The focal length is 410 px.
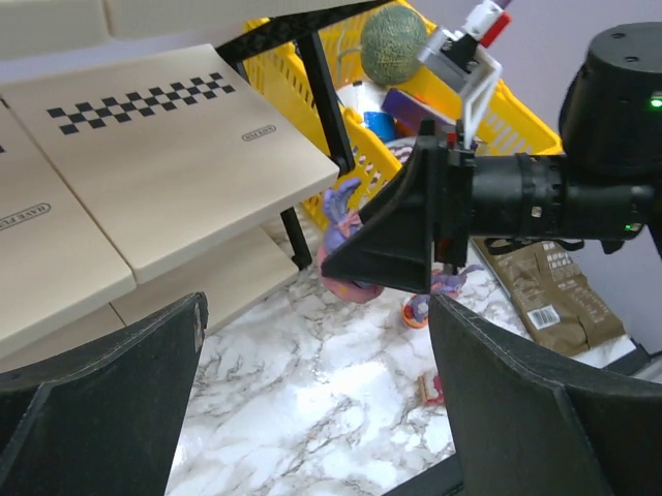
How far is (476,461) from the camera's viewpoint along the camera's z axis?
102 mm

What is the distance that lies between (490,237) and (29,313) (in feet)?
1.02

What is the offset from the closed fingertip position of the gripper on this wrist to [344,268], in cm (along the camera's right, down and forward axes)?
(1.4, -0.8, 13.9)

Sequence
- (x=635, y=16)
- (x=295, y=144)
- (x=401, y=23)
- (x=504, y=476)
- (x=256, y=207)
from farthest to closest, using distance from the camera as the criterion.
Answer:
1. (x=635, y=16)
2. (x=401, y=23)
3. (x=295, y=144)
4. (x=256, y=207)
5. (x=504, y=476)

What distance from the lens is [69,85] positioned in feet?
1.30

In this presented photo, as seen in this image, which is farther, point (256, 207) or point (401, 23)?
point (401, 23)

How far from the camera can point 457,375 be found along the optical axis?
0.12 m

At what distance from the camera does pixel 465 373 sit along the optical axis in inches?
4.28

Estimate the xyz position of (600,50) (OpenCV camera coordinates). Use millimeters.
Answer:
(130, -99, 195)

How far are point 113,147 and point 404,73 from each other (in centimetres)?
47.9

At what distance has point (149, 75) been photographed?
0.44m

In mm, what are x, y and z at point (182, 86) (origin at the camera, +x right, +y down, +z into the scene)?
(-167, -184, 443)

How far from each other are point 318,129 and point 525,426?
49.9 cm

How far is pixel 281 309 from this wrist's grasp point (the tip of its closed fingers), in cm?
44.3

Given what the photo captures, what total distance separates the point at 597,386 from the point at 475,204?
0.663 ft

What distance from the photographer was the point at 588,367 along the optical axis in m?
0.08

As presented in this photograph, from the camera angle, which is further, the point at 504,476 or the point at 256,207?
the point at 256,207

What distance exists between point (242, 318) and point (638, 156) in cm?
47.0

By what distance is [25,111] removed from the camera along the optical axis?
362 mm

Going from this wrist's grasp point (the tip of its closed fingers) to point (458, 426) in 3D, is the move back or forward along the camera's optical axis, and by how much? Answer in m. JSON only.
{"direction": "back", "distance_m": 0.033}

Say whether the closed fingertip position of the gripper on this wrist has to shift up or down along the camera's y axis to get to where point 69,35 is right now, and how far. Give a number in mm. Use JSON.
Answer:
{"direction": "up", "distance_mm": 105}

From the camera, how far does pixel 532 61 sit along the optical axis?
2.861 feet

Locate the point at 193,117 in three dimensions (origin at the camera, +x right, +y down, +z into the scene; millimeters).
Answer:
(-146, -142, 421)

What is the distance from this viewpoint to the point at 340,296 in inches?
12.53

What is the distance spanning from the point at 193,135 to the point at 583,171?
0.34 metres

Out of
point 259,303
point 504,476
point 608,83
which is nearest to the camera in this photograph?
point 504,476

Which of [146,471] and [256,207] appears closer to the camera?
[146,471]
